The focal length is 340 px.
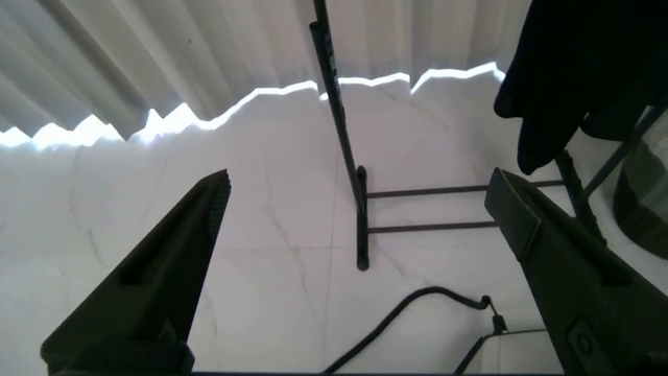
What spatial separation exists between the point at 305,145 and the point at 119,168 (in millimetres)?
855

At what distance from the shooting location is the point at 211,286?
114.2 centimetres

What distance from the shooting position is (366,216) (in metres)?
1.21

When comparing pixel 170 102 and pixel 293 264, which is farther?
pixel 170 102

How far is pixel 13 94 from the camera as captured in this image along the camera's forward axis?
1502 mm

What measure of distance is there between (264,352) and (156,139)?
110.2 cm

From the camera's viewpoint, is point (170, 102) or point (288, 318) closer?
point (288, 318)

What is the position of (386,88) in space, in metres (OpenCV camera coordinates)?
(0.242, -0.461, 1.549)

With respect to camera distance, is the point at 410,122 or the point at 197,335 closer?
the point at 197,335

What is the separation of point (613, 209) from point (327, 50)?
1.06 m

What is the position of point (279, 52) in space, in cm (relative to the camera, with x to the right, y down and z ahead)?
(-24.0, -60.1, 148.7)

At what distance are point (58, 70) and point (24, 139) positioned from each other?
717mm

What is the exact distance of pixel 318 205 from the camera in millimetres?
1272

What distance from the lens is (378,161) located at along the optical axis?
1343mm

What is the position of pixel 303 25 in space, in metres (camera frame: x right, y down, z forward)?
(-0.123, -0.656, 1.353)

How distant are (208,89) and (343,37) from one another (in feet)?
2.10

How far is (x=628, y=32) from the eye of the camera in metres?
0.55

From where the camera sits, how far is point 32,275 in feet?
4.23

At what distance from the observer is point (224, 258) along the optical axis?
3.980 feet

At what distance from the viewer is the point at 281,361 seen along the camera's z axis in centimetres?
100.9

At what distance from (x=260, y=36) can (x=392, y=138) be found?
0.70 meters
